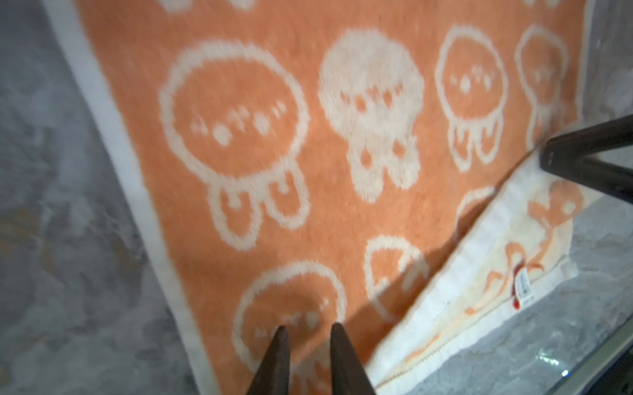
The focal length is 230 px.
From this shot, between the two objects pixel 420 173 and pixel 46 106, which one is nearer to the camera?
pixel 46 106

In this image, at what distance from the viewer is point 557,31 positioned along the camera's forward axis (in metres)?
0.142

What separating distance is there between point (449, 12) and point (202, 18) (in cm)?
11.0

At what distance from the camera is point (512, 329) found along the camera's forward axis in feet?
0.552

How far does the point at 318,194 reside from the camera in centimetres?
9.6

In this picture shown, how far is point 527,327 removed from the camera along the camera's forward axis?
0.577ft

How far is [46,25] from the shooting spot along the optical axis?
67 millimetres

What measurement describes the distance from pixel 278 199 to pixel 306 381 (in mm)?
79

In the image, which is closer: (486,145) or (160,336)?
(160,336)

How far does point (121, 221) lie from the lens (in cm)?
7.6

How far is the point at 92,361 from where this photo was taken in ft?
0.249

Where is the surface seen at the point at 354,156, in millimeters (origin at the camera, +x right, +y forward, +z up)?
(16, 101, 16)

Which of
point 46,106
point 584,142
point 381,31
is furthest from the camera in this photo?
point 584,142

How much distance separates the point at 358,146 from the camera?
10.1cm

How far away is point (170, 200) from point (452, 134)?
0.423 feet

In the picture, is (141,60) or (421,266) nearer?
(141,60)

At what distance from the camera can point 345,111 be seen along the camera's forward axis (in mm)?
98

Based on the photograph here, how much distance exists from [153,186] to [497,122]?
6.52 inches

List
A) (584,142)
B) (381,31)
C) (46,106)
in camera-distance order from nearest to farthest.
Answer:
(46,106)
(381,31)
(584,142)

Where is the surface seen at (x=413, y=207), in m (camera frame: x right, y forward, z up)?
(0.048, 0.115, -0.005)

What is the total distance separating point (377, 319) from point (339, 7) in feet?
0.427

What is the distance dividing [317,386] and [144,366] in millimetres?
73

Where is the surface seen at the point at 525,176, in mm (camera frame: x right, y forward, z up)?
(123, 141, 12)
